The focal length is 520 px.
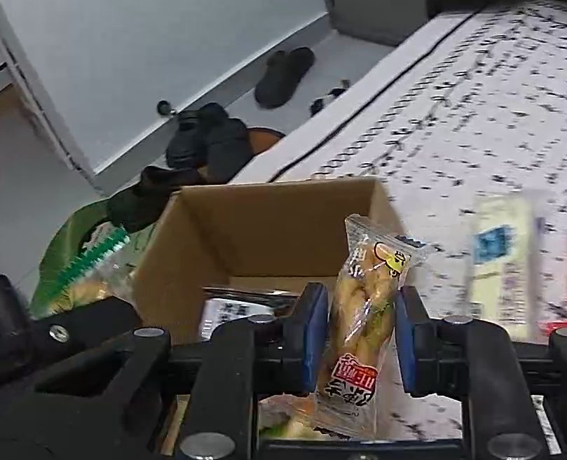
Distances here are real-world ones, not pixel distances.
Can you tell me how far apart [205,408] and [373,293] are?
0.080 meters

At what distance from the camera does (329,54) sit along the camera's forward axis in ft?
5.222

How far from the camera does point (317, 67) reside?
155.6 centimetres

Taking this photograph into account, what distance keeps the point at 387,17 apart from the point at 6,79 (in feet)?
5.910

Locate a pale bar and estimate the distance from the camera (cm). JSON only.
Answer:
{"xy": [506, 255], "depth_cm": 32.0}

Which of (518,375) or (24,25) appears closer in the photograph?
(518,375)

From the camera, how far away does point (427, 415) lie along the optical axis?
29.6 centimetres

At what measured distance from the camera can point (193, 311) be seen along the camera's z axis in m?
0.377

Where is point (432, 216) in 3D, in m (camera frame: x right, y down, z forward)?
(0.115, -0.010, 0.398)

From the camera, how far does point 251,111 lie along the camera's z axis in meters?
1.485

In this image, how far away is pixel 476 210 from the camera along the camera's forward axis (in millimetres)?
384

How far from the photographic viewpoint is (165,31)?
1336 mm

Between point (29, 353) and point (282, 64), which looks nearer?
point (29, 353)

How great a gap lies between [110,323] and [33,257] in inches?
53.46

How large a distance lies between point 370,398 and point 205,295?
26.8 centimetres

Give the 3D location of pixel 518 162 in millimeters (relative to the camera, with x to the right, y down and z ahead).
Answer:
(193, -53, 397)

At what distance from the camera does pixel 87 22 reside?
3.890 feet

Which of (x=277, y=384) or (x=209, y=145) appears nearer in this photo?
(x=277, y=384)
